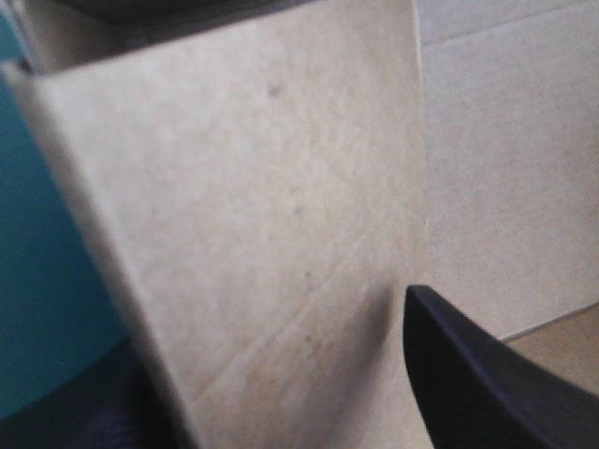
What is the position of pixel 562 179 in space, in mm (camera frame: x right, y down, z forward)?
(124, -10, 217)

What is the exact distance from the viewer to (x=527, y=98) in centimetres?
20.5

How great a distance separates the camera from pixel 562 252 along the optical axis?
8.87 inches

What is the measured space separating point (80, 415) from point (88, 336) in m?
0.143

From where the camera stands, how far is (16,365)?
19.3 centimetres

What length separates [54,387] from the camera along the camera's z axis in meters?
0.198

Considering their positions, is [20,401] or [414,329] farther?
[20,401]

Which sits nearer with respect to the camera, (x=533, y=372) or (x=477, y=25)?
(x=533, y=372)

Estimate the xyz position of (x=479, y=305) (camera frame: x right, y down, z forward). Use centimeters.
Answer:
(8.8, 5.0, 22.3)

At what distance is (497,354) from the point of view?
0.273ft

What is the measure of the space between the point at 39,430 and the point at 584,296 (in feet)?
0.810

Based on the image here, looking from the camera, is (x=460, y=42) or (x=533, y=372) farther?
(x=460, y=42)

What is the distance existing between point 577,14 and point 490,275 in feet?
0.396

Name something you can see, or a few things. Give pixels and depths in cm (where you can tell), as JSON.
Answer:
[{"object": "box wall", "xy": [263, 234]}, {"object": "table", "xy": [47, 282], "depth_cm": 18.9}]

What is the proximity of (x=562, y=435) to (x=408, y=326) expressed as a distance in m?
0.055

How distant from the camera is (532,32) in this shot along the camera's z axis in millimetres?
199

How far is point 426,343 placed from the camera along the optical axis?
0.332 feet

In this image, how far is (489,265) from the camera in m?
0.219
